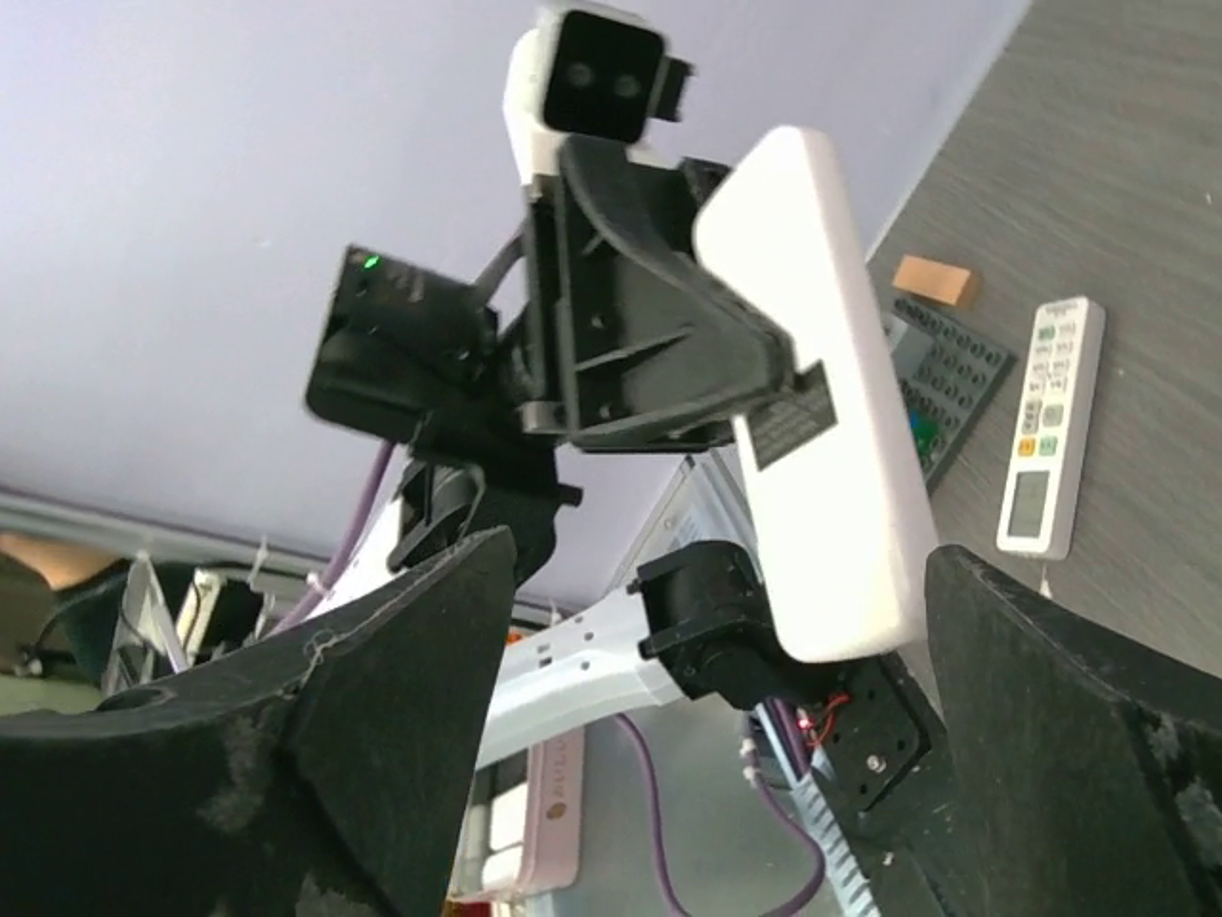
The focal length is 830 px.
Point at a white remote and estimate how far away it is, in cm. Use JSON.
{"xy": [1068, 329], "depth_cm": 46.6}
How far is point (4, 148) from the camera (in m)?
0.527
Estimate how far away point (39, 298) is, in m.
0.576
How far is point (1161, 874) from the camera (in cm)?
6.8
